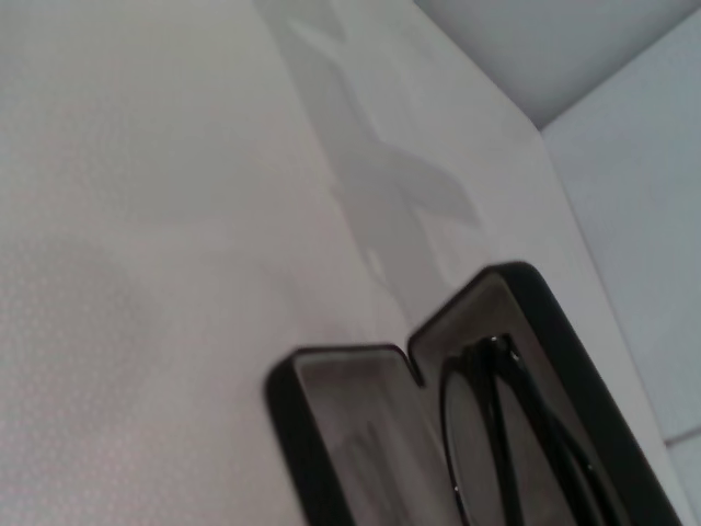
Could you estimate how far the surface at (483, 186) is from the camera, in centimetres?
In this image, the depth of the surface at (483, 186) is roughly 46.7 cm.

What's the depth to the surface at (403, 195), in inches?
Looking through the camera, the surface at (403, 195) is about 14.3 in away.

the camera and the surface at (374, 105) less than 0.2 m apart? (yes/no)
no

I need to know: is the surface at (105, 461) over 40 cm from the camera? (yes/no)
no

